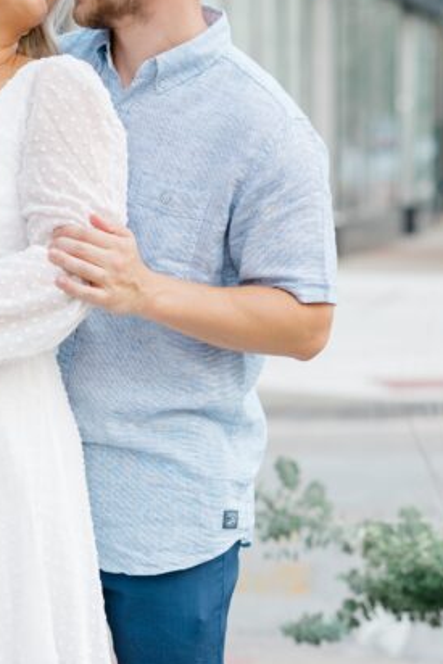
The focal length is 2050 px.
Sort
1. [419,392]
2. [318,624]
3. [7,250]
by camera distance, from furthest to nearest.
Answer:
[419,392]
[318,624]
[7,250]

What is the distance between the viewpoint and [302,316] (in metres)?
3.09

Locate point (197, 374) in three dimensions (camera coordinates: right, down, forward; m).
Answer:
(-0.04, 0.07, 3.18)

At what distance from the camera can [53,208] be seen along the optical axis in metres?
2.89

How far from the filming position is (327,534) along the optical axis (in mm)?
4791

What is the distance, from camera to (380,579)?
15.5 feet

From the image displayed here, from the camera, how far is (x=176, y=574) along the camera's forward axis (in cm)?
316

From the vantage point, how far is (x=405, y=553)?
466 centimetres

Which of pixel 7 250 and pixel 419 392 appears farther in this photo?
pixel 419 392

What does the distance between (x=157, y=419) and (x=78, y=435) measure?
144mm

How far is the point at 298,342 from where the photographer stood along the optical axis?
10.2 ft

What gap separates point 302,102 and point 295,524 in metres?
21.2

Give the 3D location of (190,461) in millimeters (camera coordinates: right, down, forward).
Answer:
(-47, 200, 3166)

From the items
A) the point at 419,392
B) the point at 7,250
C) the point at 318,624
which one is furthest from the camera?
the point at 419,392

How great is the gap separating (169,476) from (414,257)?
25551 millimetres

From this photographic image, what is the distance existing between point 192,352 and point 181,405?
84 millimetres

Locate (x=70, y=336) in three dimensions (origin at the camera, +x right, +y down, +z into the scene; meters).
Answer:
(-0.24, 0.01, 3.20)

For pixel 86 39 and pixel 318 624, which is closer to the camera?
pixel 86 39

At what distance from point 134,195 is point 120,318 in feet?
0.62

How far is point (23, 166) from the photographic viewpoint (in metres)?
2.94

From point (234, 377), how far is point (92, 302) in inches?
16.1

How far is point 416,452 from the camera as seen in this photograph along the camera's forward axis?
11100mm
